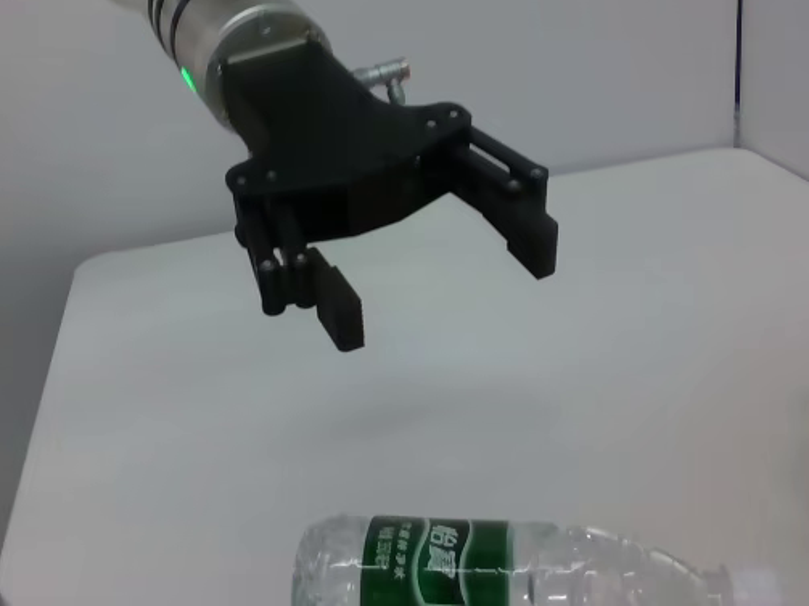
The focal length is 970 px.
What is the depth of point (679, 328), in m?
0.605
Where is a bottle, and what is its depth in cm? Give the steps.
Location: (517, 565)
Opposite edges: (295, 560), (681, 560)
Size in the image = 681 − 295 = 386 px
True size ≈ 14.3 cm
Distance = focal length × true size ÷ size in the image = 970 × 14.3 ÷ 386 = 35.9 cm
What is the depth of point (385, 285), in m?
0.713
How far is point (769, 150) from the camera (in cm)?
84.3
